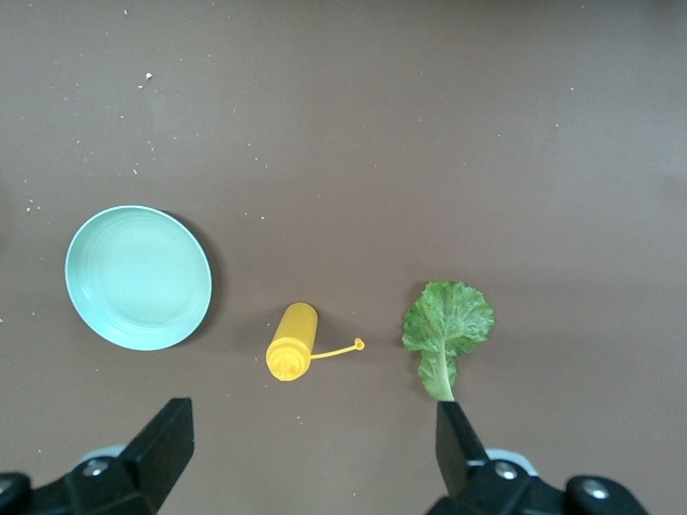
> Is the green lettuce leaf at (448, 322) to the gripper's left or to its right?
right
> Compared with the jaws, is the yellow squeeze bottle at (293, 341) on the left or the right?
left
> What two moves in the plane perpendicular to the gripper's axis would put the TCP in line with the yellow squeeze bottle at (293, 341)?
left: 4.2 cm and down: 5.8 cm
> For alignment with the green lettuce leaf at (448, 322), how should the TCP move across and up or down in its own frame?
right: 15.1 cm and down: 7.0 cm
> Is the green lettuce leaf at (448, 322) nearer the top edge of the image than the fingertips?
yes
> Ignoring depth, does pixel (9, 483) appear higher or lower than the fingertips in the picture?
lower
